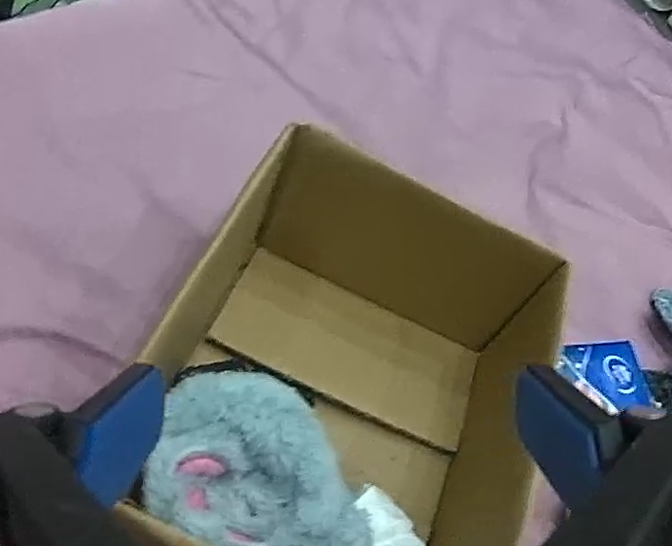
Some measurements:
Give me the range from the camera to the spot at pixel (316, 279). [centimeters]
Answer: approx. 40.5 cm
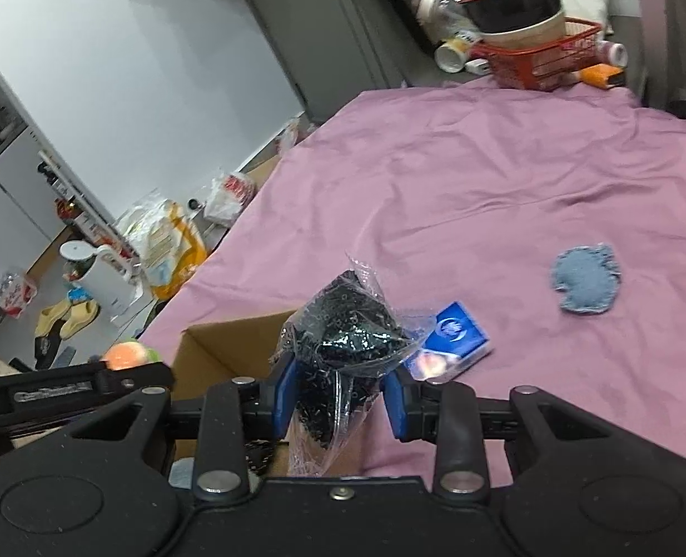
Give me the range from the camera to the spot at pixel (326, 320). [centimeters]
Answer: approx. 13.6 cm
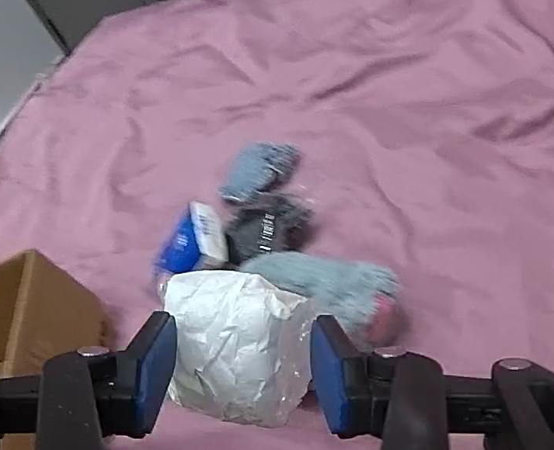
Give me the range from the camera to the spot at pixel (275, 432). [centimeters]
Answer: approx. 32.6 cm
